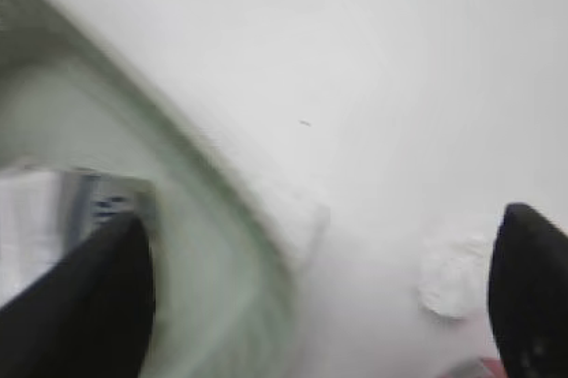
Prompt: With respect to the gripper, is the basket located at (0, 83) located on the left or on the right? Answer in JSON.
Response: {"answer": "left"}

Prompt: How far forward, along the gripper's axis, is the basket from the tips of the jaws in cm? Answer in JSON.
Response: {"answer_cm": 22.8}

